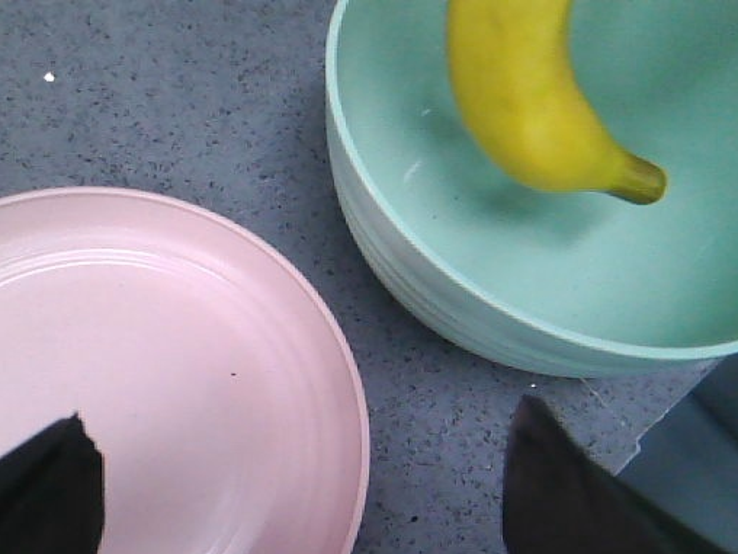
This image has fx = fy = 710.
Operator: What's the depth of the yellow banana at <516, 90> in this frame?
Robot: Approximately 0.25 m.
